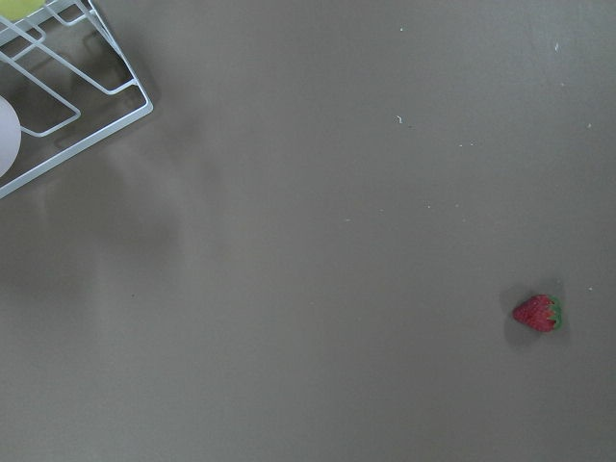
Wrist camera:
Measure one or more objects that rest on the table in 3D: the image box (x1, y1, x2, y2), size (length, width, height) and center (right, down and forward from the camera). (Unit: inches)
1. red strawberry: [513, 295, 561, 332]; [1.2, 1.1, 1.2]; [7.7, 2.7, 15.0] in

